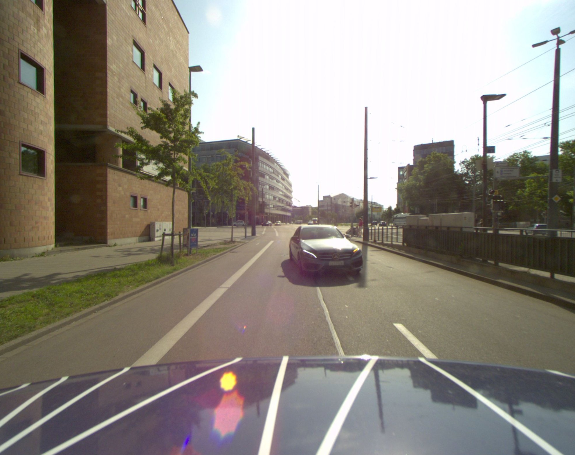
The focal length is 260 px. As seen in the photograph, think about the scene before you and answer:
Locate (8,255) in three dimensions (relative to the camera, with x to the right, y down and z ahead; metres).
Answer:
(-9.77, 0.99, 9.22)

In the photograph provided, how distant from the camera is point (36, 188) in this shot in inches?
402

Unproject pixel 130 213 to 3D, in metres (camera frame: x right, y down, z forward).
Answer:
(-9.67, -0.89, 16.21)

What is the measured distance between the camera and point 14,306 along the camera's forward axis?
5.03 metres

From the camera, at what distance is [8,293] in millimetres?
5778

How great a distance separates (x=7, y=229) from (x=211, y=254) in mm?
7359

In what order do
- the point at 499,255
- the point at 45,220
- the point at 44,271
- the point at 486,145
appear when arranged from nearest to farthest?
the point at 499,255
the point at 486,145
the point at 44,271
the point at 45,220

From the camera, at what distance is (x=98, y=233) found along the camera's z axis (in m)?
14.2

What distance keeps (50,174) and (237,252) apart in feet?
29.3

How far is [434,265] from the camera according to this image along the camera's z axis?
883 centimetres

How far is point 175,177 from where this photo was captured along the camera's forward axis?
34.1 feet

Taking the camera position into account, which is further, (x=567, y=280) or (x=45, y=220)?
(x=45, y=220)

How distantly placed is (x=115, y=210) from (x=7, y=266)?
642 cm

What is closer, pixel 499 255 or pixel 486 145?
pixel 499 255

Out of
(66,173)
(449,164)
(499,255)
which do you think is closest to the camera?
(499,255)

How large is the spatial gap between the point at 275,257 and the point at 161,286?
6.14m

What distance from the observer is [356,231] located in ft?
82.2

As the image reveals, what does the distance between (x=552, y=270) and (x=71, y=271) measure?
1243 centimetres

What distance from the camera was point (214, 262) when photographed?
1142 centimetres

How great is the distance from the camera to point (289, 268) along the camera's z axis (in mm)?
9559

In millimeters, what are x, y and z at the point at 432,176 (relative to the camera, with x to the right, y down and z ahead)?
(37522, -13327, 68491)

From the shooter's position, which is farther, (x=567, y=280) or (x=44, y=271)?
(x=44, y=271)

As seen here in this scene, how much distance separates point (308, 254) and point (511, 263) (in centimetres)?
499
